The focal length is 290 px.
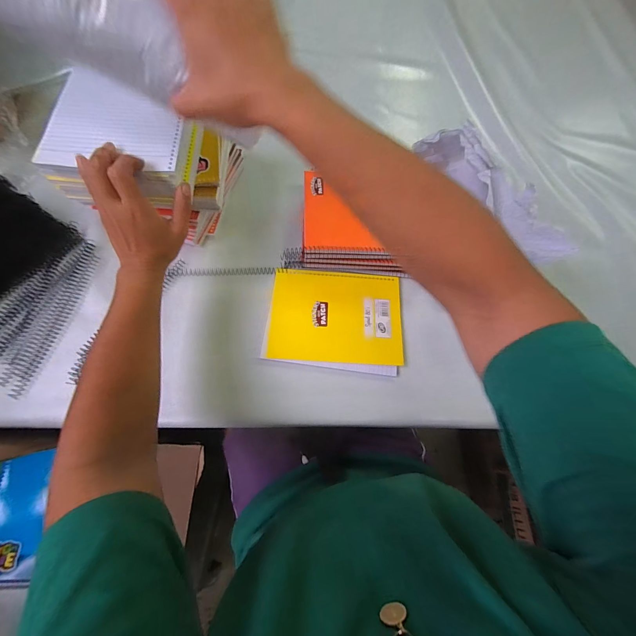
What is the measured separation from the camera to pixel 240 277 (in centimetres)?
46.3

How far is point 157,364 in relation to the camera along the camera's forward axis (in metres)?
0.327

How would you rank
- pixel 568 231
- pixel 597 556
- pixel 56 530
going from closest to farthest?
pixel 597 556, pixel 56 530, pixel 568 231

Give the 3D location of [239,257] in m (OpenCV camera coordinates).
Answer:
(-0.127, -0.099, 0.478)

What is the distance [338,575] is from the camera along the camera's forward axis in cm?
22.3

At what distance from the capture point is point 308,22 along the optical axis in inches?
29.50

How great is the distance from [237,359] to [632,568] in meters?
0.386

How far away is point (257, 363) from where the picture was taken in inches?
16.44

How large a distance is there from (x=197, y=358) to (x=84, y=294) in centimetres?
20.8

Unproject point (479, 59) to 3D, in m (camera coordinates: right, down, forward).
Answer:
(0.380, -0.607, 0.693)

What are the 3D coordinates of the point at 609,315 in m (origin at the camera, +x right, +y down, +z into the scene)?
(0.529, -0.004, 0.534)

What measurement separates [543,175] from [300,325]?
557 millimetres

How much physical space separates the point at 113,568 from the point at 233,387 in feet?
0.747

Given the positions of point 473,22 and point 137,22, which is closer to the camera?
point 137,22

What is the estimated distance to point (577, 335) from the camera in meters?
0.189

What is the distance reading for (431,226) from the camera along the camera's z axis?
213mm

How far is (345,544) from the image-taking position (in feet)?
0.822

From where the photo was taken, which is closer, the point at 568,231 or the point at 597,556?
the point at 597,556

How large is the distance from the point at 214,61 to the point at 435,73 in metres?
0.701

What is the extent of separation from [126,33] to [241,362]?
0.338 metres

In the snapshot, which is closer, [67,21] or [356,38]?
[67,21]

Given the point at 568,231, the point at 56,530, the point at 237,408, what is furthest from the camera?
the point at 568,231

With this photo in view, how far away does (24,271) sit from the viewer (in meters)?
0.440
